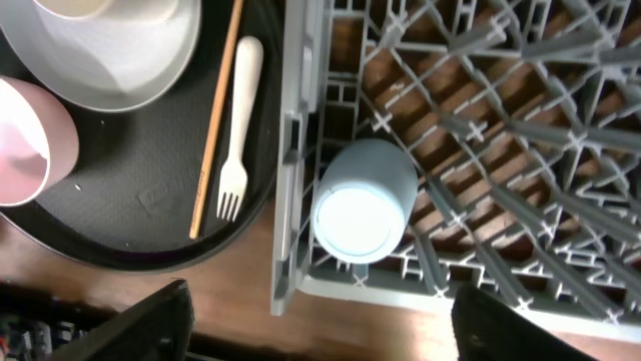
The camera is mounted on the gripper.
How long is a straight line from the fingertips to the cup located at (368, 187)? 10.0cm
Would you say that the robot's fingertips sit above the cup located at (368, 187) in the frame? no
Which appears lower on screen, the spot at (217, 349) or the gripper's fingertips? the spot at (217, 349)
